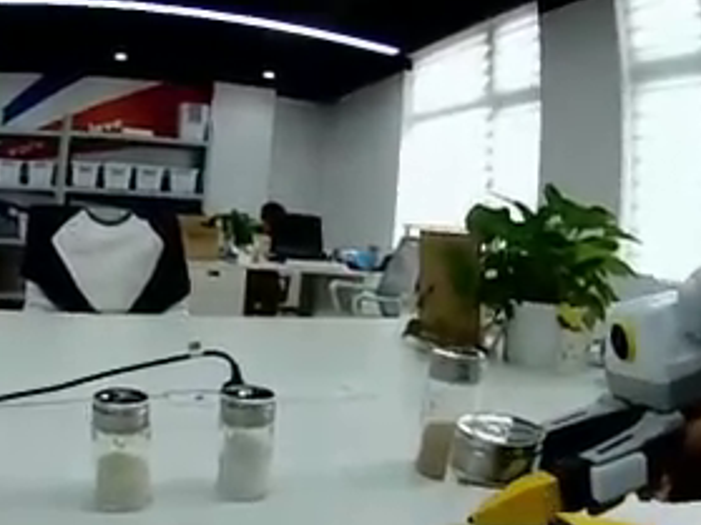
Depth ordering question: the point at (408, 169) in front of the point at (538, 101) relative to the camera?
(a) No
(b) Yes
a
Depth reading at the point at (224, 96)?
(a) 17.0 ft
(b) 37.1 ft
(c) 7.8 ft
a
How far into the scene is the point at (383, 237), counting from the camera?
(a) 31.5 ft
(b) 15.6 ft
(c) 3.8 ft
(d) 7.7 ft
b
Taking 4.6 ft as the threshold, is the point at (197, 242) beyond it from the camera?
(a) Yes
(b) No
a
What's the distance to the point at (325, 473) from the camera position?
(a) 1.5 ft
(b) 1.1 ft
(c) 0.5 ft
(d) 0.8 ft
a
